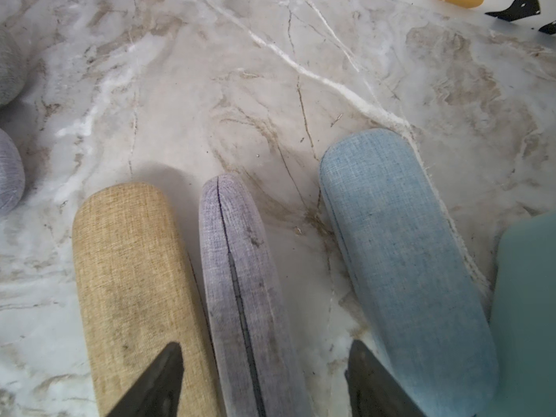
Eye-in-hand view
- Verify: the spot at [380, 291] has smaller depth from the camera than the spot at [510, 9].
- Yes.
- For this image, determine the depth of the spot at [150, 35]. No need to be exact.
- That's 0.21 metres.
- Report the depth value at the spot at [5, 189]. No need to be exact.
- Looks like 0.15 metres.
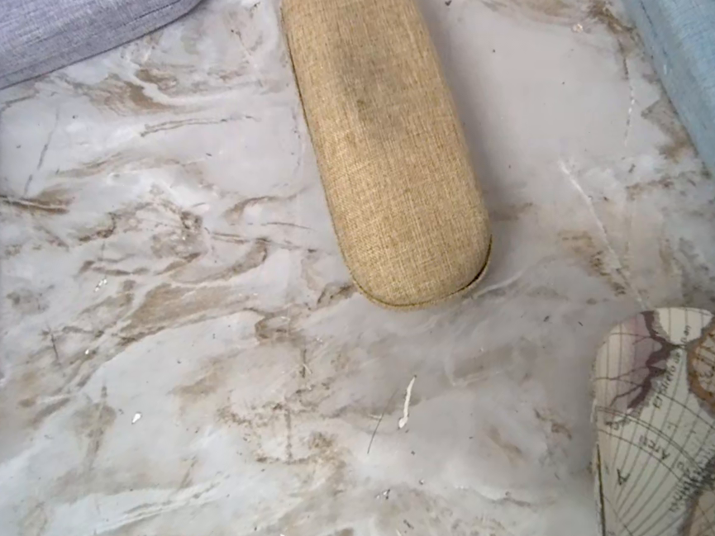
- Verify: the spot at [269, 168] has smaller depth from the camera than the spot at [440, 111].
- No.
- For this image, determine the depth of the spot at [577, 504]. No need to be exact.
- That's 0.20 metres.
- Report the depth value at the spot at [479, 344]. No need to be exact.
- Looks like 0.22 metres.
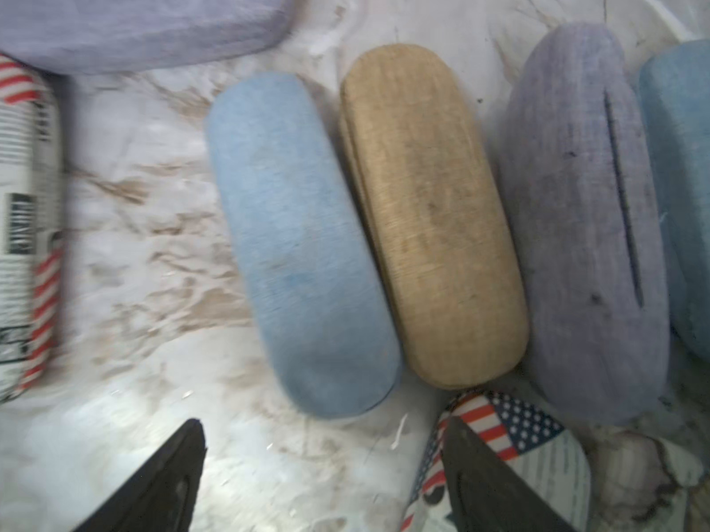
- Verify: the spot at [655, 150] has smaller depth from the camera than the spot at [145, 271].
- No.
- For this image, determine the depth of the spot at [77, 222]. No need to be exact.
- That's 0.15 metres.
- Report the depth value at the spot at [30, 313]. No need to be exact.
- Looks like 0.12 metres.
